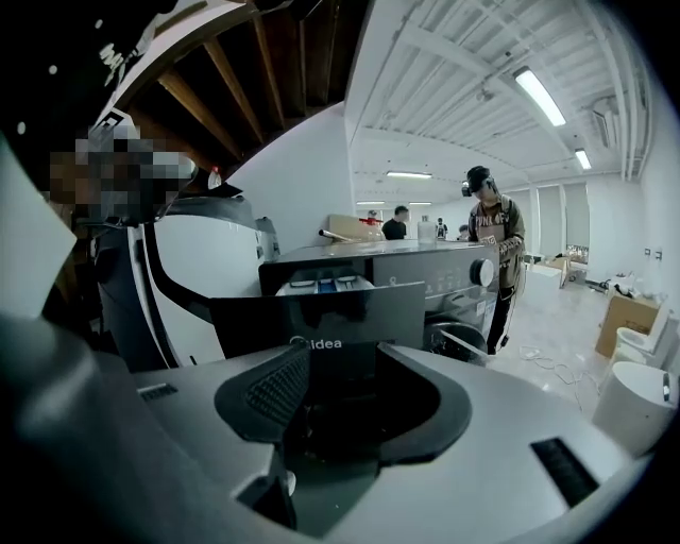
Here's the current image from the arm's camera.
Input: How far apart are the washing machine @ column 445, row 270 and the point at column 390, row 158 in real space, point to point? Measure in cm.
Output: I'd say 368 centimetres.
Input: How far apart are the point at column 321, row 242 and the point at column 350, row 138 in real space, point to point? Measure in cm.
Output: I'd say 173 centimetres.
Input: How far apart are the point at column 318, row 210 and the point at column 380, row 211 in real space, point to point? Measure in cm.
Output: I'd say 495 centimetres.
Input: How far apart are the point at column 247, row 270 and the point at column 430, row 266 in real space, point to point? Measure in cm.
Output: I'd say 51 centimetres.
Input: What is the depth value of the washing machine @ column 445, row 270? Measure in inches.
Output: 11 inches or so.
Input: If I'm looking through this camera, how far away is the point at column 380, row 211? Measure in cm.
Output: 594 centimetres.
